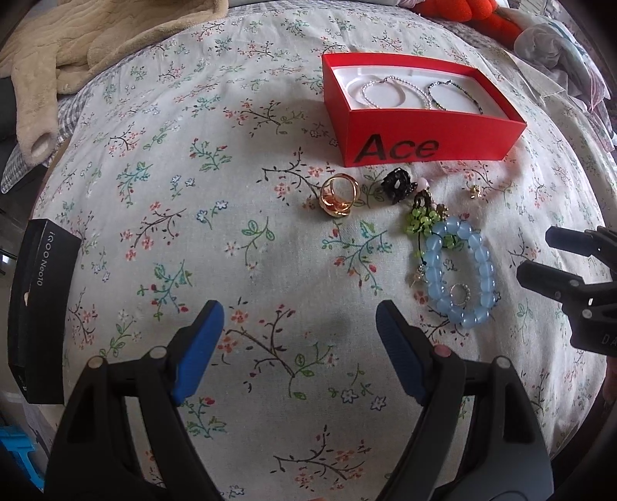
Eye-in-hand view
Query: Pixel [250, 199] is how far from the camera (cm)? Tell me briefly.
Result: The distance from the camera to pixel [250, 199] is 16.2 cm.
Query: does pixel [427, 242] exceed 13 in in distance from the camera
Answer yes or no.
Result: No.
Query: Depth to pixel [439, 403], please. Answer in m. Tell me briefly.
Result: The range from the camera to pixel [439, 403] is 0.047 m.
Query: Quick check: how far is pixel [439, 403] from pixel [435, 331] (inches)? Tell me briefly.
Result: The distance separating pixel [439, 403] and pixel [435, 331] is roughly 3.4 in.
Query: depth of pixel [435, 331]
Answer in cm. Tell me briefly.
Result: The depth of pixel [435, 331] is 12.1 cm.
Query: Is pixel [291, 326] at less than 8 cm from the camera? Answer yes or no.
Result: No.
